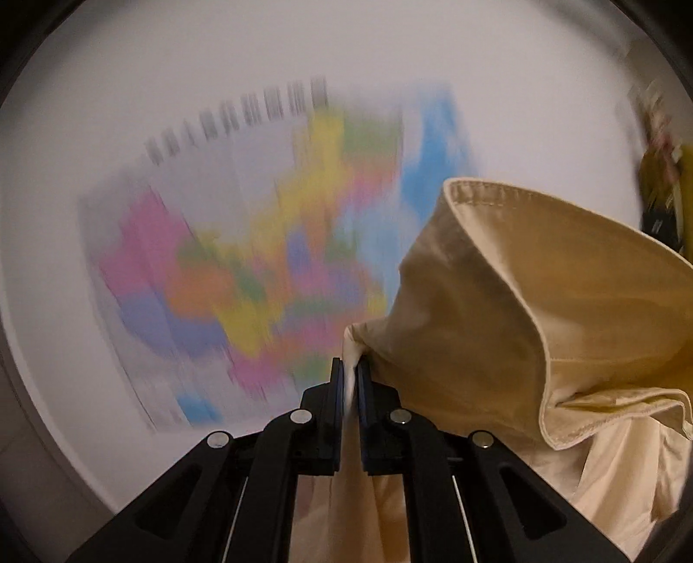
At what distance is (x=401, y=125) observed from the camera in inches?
14.80

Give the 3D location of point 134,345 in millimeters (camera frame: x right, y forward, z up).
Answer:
(-439, 408, -103)

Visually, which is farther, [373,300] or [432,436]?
[373,300]

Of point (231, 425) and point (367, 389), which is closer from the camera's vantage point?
point (367, 389)

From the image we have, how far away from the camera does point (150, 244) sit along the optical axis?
1.215 ft

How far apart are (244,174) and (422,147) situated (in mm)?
296

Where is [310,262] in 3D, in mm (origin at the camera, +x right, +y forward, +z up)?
(-59, 412, 51)

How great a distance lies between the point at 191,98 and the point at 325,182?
0.311m

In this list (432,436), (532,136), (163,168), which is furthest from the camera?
(532,136)

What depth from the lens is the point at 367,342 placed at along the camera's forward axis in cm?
11.7

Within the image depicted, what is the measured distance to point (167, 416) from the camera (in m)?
0.458

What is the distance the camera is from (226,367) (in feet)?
1.447

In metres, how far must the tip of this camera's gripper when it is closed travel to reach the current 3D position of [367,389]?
0.039

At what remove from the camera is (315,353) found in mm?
452

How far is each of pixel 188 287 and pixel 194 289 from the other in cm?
1.3

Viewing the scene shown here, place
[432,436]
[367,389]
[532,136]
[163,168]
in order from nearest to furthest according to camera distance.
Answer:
[432,436] < [367,389] < [163,168] < [532,136]

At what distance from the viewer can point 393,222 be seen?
0.411m

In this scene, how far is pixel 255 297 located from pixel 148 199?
276 mm

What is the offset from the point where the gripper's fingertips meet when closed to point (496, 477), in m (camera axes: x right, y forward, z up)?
(0.038, -0.083, -0.011)

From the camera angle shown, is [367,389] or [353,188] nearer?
[367,389]

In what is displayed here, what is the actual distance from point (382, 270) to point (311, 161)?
8.21 inches

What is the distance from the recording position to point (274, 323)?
429 millimetres

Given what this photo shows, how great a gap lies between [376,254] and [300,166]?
18.5 centimetres

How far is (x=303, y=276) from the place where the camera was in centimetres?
41.5

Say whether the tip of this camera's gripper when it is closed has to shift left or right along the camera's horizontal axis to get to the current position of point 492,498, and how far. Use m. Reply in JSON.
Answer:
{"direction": "right", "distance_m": 0.034}

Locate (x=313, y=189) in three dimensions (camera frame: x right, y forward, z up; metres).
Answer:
(-0.053, 0.387, 0.163)

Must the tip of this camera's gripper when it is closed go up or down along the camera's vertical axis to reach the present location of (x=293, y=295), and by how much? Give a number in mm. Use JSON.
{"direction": "up", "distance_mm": 35}
